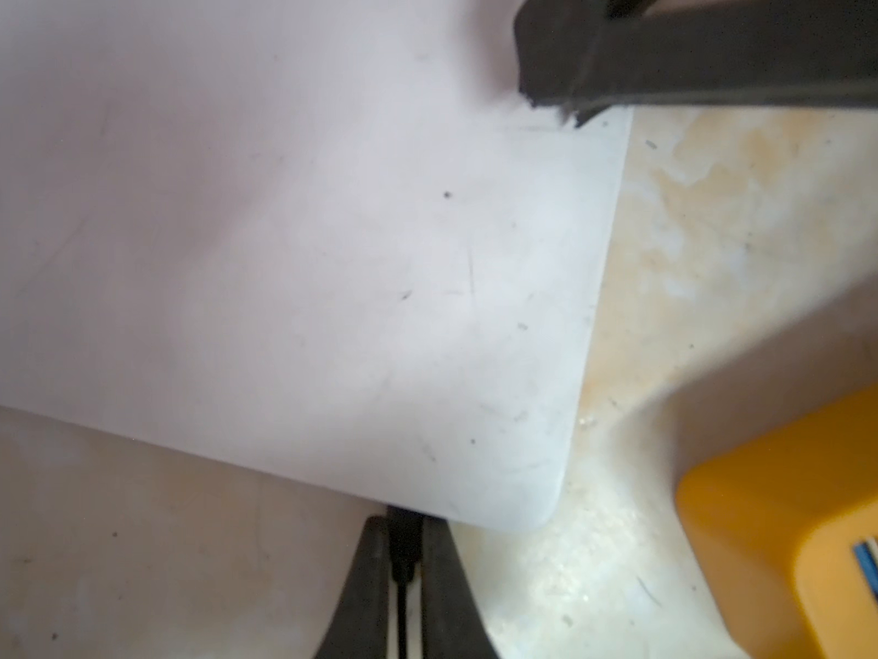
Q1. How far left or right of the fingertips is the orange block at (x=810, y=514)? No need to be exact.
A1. Right: 8 centimeters

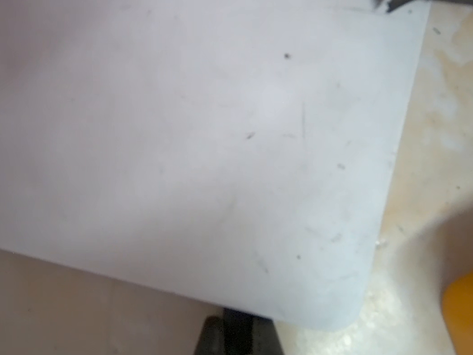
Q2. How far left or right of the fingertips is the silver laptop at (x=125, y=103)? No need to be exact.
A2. Left: 3 centimeters

